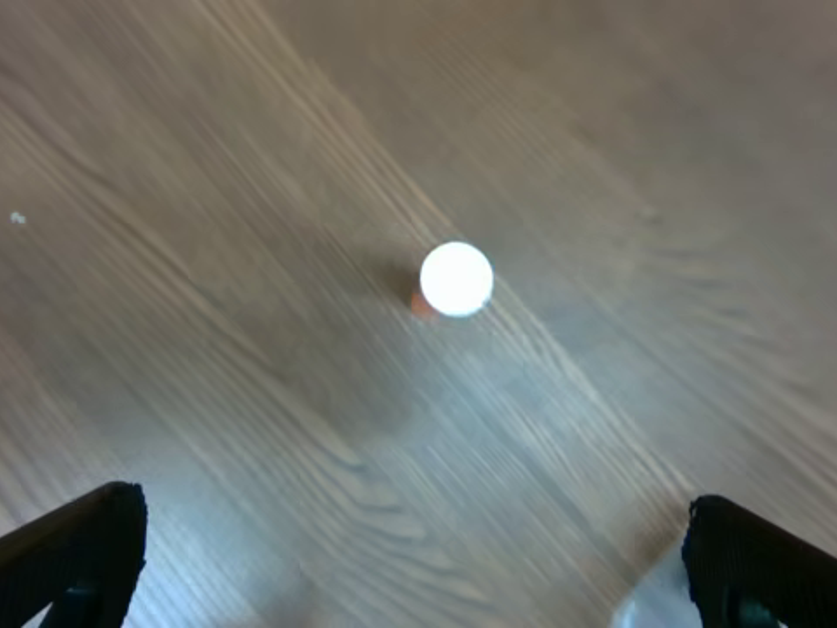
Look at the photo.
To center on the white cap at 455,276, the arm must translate right.
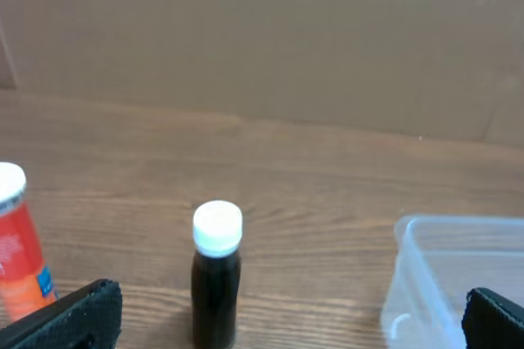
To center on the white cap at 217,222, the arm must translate left.
